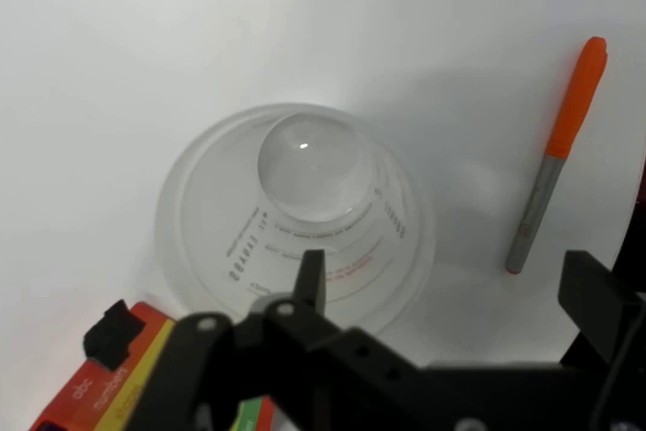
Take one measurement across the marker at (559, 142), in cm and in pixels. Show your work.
Physical size: about 14.1 cm
Edges: (508, 271), (601, 37)
Size in the image = sqrt((601 - 508)^2 + (271 - 37)^2) = 252 px
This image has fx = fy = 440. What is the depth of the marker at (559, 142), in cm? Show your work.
Depth = focal length * physical size / size in the image = 440 * 14.1 / 252 = 24.6 cm
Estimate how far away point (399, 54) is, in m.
0.236
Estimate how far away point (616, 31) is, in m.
0.237
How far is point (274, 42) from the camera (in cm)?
23.2
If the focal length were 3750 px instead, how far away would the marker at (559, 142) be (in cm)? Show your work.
Depth = focal length * physical size / size in the image = 3750 * 14.1 / 252 = 209.8 cm
